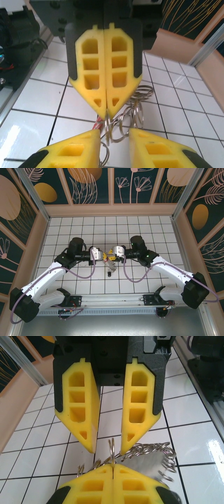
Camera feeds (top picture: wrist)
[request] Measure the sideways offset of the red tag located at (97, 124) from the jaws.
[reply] Left: 0.039 m.
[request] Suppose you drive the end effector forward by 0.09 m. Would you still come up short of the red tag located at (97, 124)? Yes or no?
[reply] Yes.
